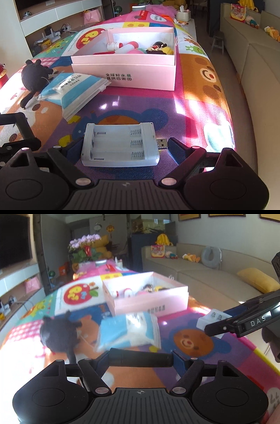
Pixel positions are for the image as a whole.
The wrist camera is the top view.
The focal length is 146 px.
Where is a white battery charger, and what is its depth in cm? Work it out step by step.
Pixel: (120, 144)
Endpoints: (82, 145), (157, 144)
Apparent size = √((157 − 82)² + (145 − 144)²) = 75 px
Physical size ≈ 6.4 cm
Depth = focal length × physical size / apparent size = 146 × 6.4 / 75 = 12.5 cm
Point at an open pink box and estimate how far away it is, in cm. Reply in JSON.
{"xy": [124, 71], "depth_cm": 24.9}
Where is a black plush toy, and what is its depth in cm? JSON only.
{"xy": [34, 76], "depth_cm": 28.5}
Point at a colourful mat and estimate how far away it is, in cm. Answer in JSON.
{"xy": [192, 94], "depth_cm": 23.8}
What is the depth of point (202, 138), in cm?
17.4
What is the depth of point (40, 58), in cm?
50.0
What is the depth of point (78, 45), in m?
0.487
